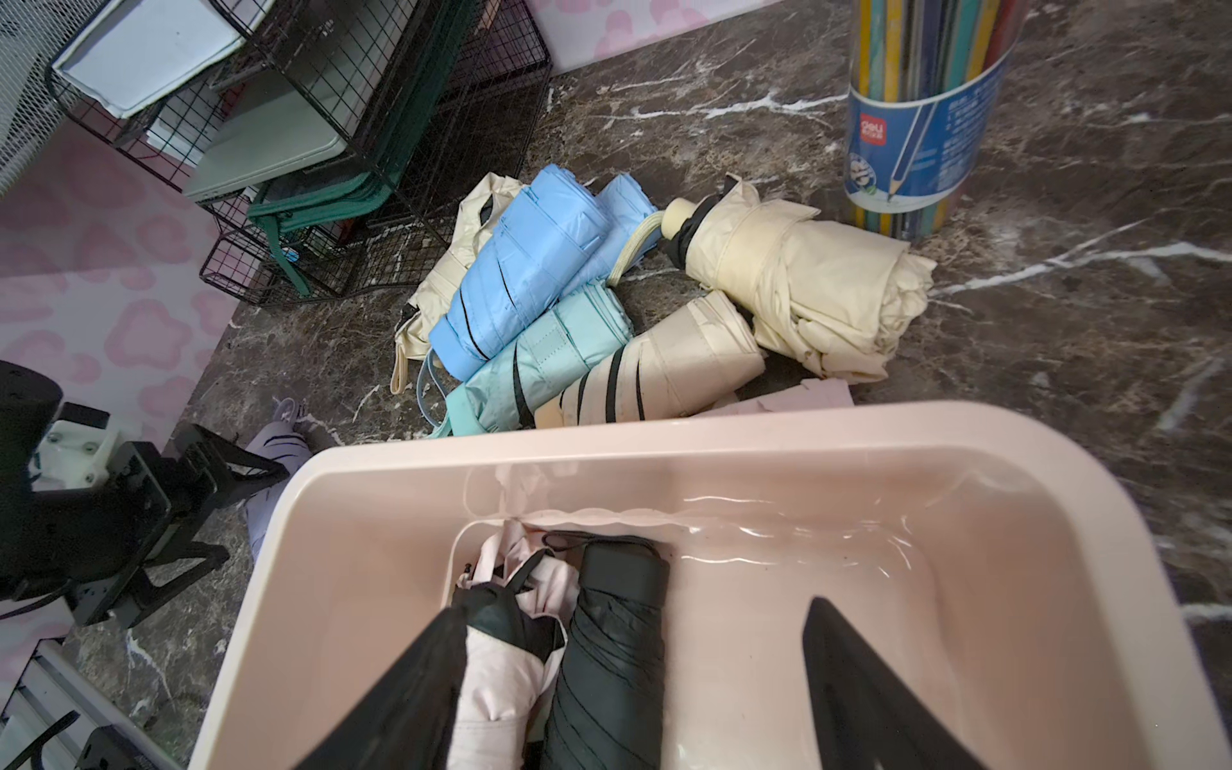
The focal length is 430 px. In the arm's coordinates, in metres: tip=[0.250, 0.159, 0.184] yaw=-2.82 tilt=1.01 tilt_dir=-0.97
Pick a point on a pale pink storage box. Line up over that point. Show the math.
Pale pink storage box: pixel (375, 481)
Spot straight below the gripper: (747, 634)
Offset right in the image ≈ -0.143 m
Offset up in the image ≈ 0.057 m
Image right, in the arm's axes = (cos(yaw), sin(yaw)) = (cos(-2.82), sin(-2.82)) = (-0.949, -0.316)
Image up, in the arm's axes = (-sin(yaw), cos(yaw)) = (0.316, -0.949)
Move = offset right × image right + offset up × image up = -0.143 × (-0.949, -0.316) + 0.057 × (0.316, -0.949) = (0.154, -0.009) m
New position = tip + move = (0.250, 0.159) + (0.154, -0.009) = (0.404, 0.150) m
Length of the move = √(0.154² + (-0.009)²) = 0.154 m
Lined up already (within 0.02 m)? 0.154 ≥ 0.02, so no
